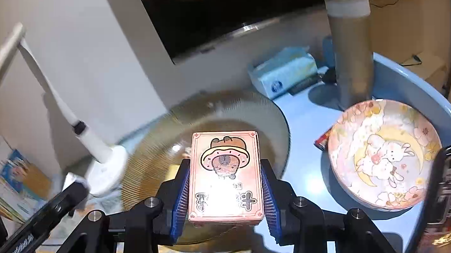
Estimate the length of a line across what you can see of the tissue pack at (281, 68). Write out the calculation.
True size ≈ 7.5 cm
Opposite edges: (274, 55), (292, 87)
Size in the image = √((292 − 274)² + (87 − 55)²) = 37 px
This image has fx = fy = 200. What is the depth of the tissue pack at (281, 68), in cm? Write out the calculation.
Distance = focal length × true size / size in the image = 200 × 7.5 / 37 = 40.5 cm
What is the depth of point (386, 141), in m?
0.211
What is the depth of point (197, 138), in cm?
11.5
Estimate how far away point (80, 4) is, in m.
0.293
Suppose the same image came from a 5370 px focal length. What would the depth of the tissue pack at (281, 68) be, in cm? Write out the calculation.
Distance = focal length × true size / size in the image = 5370 × 7.5 / 37 = 1088.5 cm
